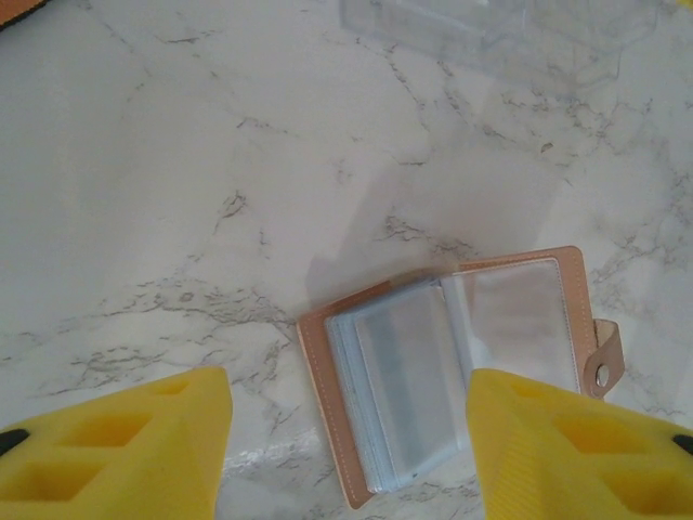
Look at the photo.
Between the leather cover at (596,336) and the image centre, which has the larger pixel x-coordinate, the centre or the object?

the object

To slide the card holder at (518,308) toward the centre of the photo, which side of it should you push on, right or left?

right

